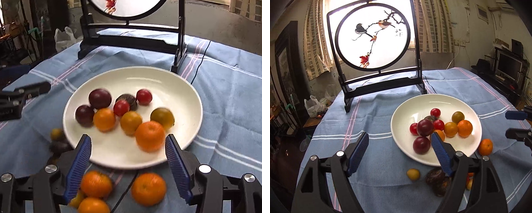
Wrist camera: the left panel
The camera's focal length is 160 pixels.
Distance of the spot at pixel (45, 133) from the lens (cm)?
About 29.0 cm
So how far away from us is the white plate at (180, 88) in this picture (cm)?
About 32.5 cm
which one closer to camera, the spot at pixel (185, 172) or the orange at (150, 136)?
The spot at pixel (185, 172)
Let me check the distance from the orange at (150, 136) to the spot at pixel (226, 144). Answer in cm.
About 14.1 cm
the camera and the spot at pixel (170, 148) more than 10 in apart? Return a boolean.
False
